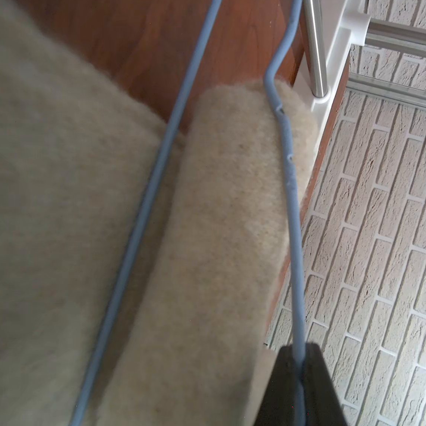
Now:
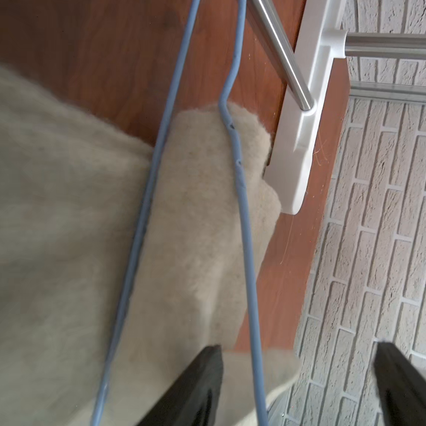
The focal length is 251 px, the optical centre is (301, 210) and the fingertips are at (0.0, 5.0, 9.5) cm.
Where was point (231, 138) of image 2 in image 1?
[280, 125]
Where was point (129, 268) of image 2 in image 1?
[122, 274]
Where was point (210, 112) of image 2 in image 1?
[259, 93]
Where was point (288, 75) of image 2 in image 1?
[312, 55]
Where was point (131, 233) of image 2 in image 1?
[128, 230]
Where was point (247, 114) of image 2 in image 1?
[300, 101]
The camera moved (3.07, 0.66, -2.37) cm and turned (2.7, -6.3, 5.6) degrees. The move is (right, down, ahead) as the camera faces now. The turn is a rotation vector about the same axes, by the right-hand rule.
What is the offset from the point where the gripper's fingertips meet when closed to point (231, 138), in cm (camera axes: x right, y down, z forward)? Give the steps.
Match in image 1: (280, 125)
Lens distortion: small
Without the rotation = (280, 125) rotated by (-2.7, 6.3, -5.6) degrees = (300, 139)
Shift in x = 300 − 231 = 69 px
Pixels from centre = 300 − 301 = -1 px
Depth = (focal length × move right − pixels from centre × move ahead) / shift = (251 × 3.07 − (-1) × (-2.37)) / 69 = (770.57 − 2.37) / 69 = 768.2 / 69 = 11.1 cm
Right of the camera ≈ -3.1 cm
Down from the camera ≈ -3.0 cm
From the fingertips = (right, down, depth) − fingertips = (-3.1, -3.0, 11.1) − (0.0, 5.0, 9.5) = (-3.1, -8.0, 1.6) cm
Would the fingertips close on that exact spot? no
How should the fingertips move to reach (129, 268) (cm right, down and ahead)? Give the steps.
Match in image 1: (122, 274)
Lens distortion: small
Without the rotation = (122, 274) rotated by (-2.7, 6.3, -5.6) degrees = (166, 297)
Shift in x = 166 − 129 = 37 px
Pixels from centre = 166 − 301 = -135 px
Depth = (focal length × move right − pixels from centre × move ahead) / shift = (251 × 3.07 − (-135) × (-2.37)) / 37 = (770.57 − 319.95) / 37 = 450.62 / 37 = 12.2 cm
Right of the camera ≈ -8.3 cm
Down from the camera ≈ 2.6 cm
From the fingertips = (right, down, depth) − fingertips = (-8.3, 2.6, 12.2) − (0.0, 5.0, 9.5) = (-8.3, -2.4, 2.7) cm
Would the fingertips close on that exact spot? no
